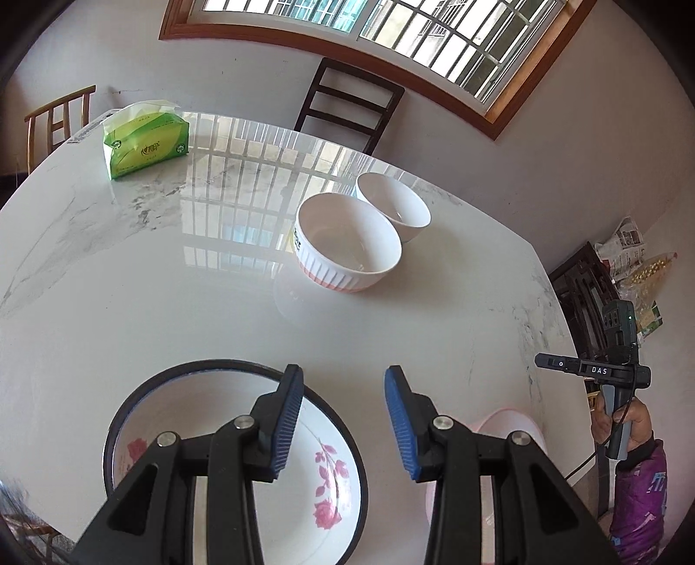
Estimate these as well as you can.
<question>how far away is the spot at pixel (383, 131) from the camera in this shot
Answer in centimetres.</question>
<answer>roughly 102.4 cm</answer>
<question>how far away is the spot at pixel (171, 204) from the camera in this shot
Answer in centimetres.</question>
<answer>roughly 29.0 cm</answer>
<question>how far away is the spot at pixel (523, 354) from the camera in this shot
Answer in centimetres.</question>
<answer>roughly 40.7 cm</answer>
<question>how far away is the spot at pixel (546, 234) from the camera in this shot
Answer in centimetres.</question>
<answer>roughly 150.6 cm</answer>
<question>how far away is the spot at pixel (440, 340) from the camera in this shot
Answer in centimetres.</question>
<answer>roughly 34.0 cm</answer>
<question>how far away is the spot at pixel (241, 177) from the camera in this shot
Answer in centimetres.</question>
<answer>roughly 37.1 cm</answer>
